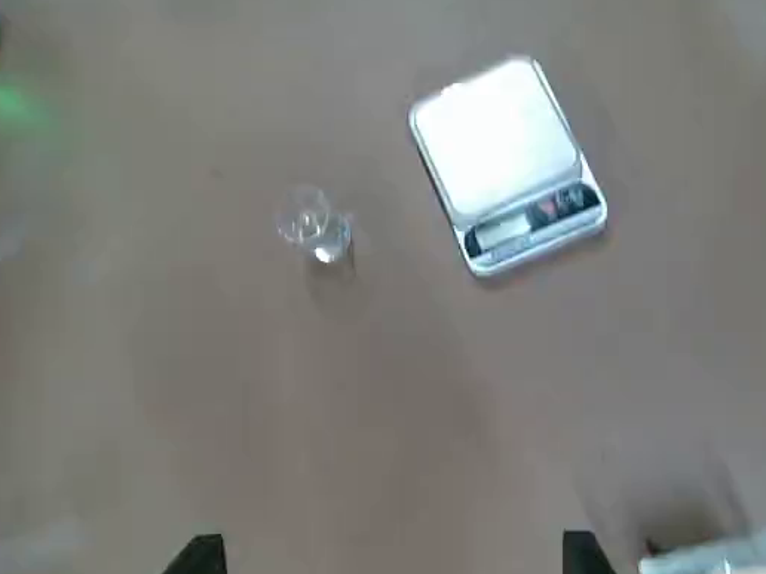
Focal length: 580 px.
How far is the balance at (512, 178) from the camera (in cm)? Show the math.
Real size ≈ 20.5 cm
Endpoints: (469, 78), (545, 254)
Size in the image = √((545 - 469)² + (254 - 78)²) = 192 px
Depth = focal length · real size / size in the image = 580 · 20.5 / 192 = 61.9 cm
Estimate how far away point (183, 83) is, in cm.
73.2
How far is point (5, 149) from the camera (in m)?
0.776
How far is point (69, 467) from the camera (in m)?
0.664
